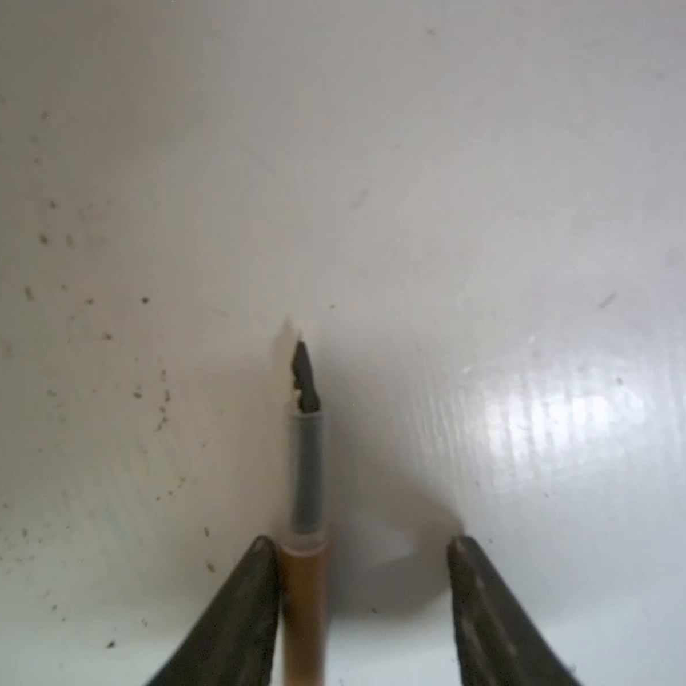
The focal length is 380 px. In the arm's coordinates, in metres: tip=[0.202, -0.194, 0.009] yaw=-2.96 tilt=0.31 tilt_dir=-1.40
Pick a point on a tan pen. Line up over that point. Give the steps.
Tan pen: pixel (308, 505)
Spot straight below the gripper: (363, 553)
Offset right in the picture ≈ -0.014 m
Offset up in the picture ≈ 0.014 m
Picture right, in the arm's axes = (cos(yaw), sin(yaw)) = (cos(-2.96), sin(-2.96)) = (-0.984, -0.181)
Picture up, in the arm's axes = (-sin(yaw), cos(yaw)) = (0.181, -0.984)
Move = offset right × picture right + offset up × picture up = -0.014 × (-0.984, -0.181) + 0.014 × (0.181, -0.984) = (0.016, -0.011) m
Target = tip + move = (0.202, -0.194) + (0.016, -0.011) = (0.218, -0.205) m
Length of the move = √(0.016² + (-0.011)²) = 0.019 m
Lined up already (within 0.02 m)? 0.019 < 0.02, so yes
